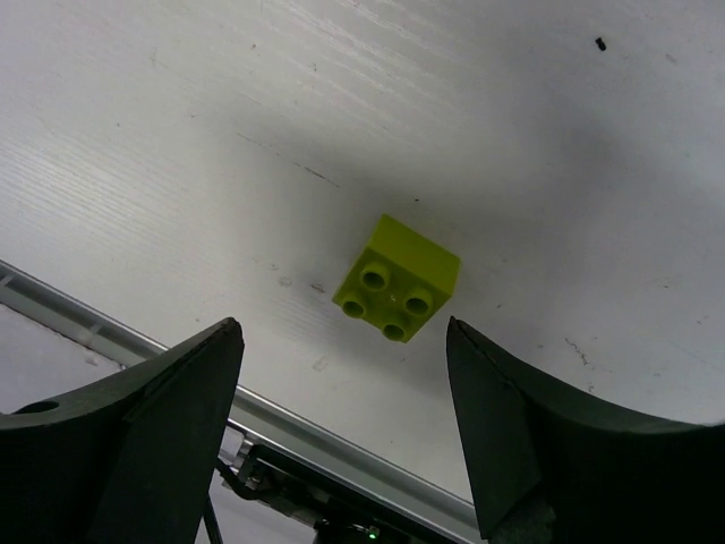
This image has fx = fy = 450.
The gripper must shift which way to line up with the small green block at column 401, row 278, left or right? Right
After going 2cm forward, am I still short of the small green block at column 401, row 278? No
